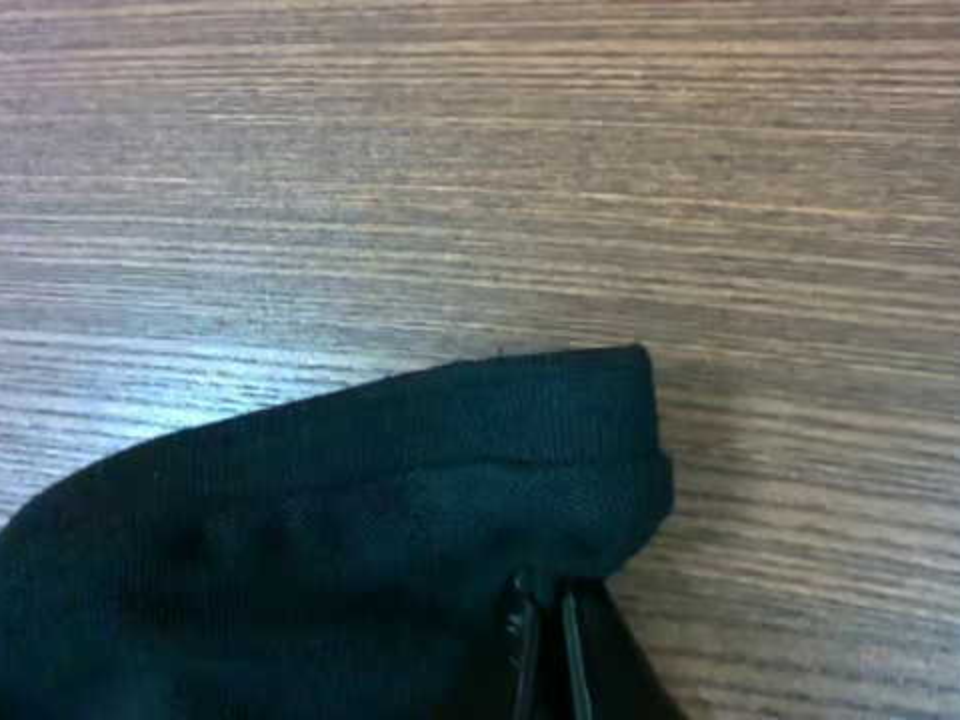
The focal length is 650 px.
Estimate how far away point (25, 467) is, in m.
0.121
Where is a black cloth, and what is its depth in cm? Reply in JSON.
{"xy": [331, 531], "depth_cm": 10.6}
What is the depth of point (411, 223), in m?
0.120
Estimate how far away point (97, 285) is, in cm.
12.8
